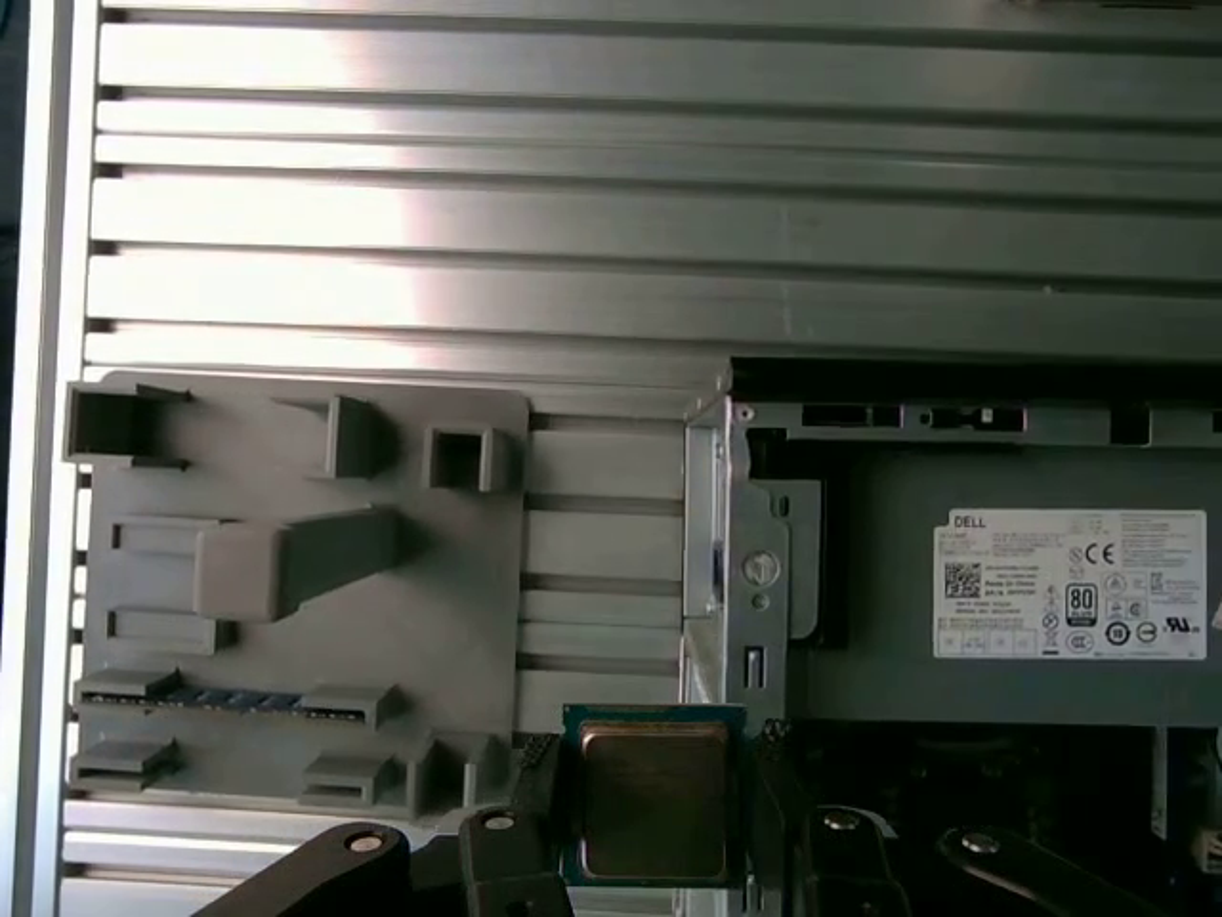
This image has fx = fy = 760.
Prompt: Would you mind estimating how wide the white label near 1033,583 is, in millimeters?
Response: Probably around 43 millimeters.

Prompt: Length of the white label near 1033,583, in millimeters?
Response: Approximately 77 millimeters.

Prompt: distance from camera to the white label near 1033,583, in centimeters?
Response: Roughly 21.5 centimeters.

